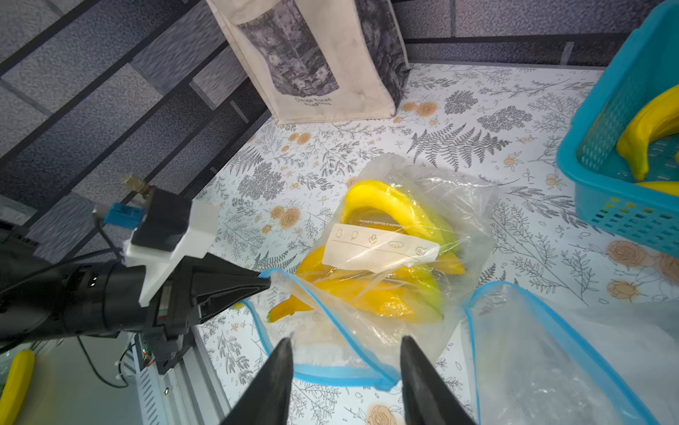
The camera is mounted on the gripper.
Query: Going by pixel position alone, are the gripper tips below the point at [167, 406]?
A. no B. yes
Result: A
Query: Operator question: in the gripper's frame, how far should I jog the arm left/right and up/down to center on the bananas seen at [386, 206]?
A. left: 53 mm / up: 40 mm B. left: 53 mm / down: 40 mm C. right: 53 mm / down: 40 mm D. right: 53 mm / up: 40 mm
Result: C
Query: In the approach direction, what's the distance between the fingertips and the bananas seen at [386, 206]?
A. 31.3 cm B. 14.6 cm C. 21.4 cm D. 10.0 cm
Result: C
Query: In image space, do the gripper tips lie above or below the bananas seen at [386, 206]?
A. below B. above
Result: A
